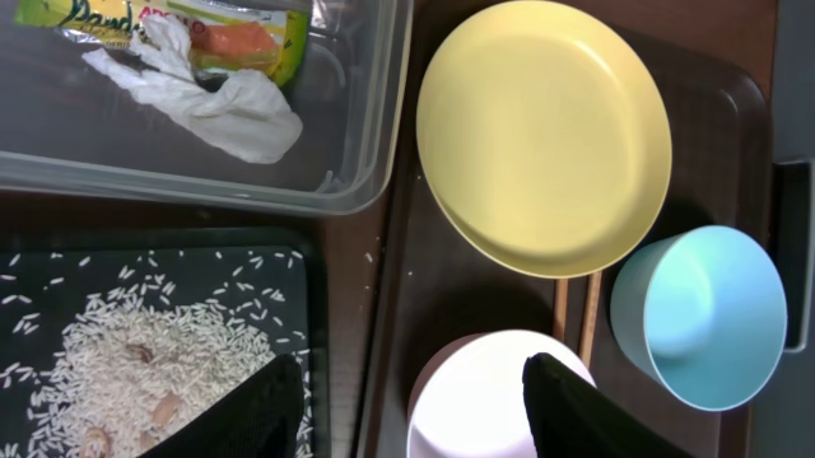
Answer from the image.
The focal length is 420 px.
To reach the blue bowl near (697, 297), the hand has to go right.
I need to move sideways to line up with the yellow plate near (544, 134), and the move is 94 mm to the right.
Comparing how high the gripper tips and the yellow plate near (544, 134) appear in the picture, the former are lower.
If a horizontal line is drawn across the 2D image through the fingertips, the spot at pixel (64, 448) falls below it.
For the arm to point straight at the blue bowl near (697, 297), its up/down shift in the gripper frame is 113 mm down.
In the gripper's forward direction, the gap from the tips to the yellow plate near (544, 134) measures 219 mm.
